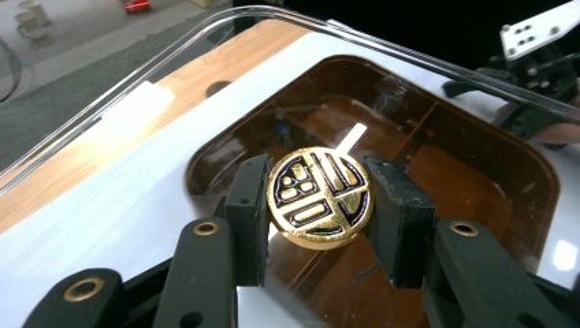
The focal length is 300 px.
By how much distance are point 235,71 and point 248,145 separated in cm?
16.2

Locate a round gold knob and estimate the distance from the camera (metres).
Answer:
[319,198], 0.091 metres

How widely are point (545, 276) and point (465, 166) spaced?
12.5 centimetres

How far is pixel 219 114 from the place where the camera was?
14.06 inches

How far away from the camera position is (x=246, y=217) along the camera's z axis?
0.074 meters

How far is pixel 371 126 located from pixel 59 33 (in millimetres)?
1712

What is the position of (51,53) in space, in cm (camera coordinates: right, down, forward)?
(-108.7, -50.3, 134.0)

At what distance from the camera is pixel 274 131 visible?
32.8 centimetres

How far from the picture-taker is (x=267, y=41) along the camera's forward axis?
1.519 ft

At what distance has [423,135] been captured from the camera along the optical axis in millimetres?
349

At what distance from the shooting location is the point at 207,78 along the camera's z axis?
0.404 m

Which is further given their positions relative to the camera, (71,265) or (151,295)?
(71,265)

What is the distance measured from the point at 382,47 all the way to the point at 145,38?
1.394m

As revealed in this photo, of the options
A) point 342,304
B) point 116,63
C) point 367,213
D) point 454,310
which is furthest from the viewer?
point 116,63

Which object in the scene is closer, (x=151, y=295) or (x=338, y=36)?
(x=151, y=295)

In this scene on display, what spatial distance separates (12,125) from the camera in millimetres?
1105

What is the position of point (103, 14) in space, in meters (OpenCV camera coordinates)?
(-0.976, -0.784, 1.537)

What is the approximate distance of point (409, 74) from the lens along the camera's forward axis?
1.430ft
